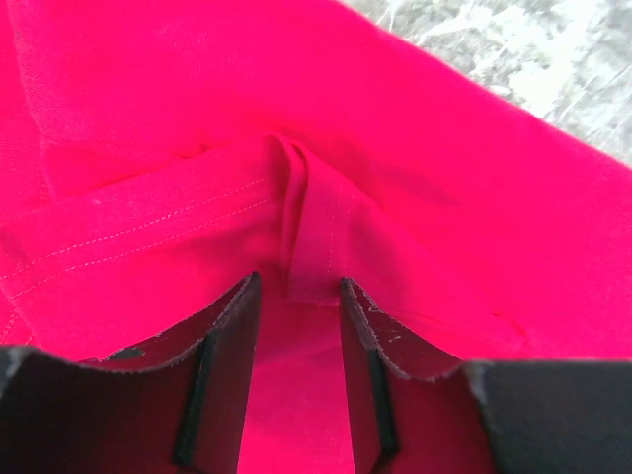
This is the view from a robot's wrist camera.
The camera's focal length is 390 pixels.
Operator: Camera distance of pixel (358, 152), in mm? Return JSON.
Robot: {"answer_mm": 151}
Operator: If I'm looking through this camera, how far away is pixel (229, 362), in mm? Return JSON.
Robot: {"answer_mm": 98}
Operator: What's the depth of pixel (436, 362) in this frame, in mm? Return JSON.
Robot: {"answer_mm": 71}
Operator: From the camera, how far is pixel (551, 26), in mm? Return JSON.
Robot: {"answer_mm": 163}
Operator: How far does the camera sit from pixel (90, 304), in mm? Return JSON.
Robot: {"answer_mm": 139}
